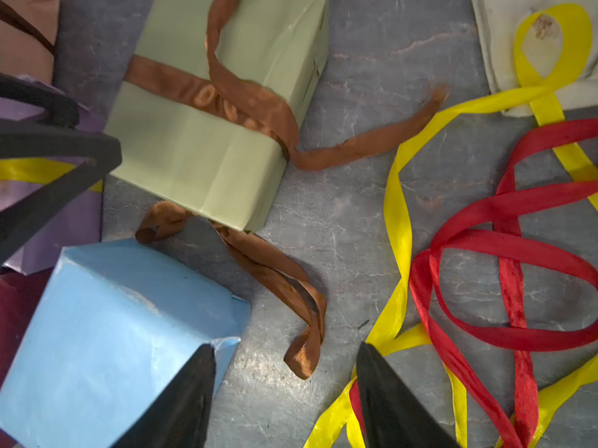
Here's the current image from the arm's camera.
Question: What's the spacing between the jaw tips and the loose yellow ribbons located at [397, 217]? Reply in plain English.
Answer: I'd put it at 16.5 centimetres.

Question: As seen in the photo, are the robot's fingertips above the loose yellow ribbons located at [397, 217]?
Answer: No.

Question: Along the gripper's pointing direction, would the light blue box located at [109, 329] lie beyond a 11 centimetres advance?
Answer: no

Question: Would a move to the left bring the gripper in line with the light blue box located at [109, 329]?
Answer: yes

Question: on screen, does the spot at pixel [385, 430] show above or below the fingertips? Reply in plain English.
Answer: The spot at pixel [385, 430] appears below the fingertips in the photo.

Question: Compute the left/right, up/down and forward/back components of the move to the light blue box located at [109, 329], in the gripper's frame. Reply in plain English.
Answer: Shift 11.8 centimetres to the left, 5.1 centimetres down and 5.6 centimetres forward.

